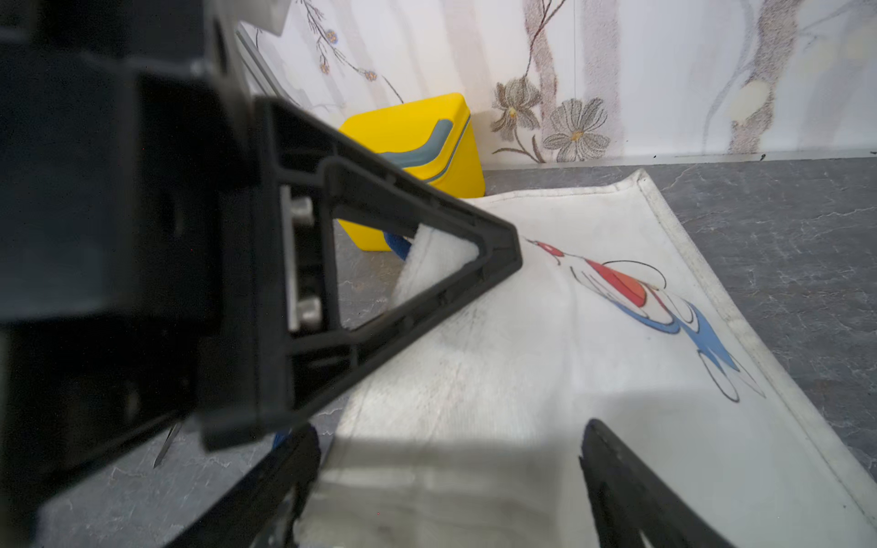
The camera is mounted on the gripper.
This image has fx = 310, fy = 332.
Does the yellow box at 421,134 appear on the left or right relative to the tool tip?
The yellow box at 421,134? left.

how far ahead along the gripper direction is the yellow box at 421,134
About 34.6 cm, forward only.

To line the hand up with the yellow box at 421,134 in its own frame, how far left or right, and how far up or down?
Move 3.1 cm to the left and 5.5 cm up.

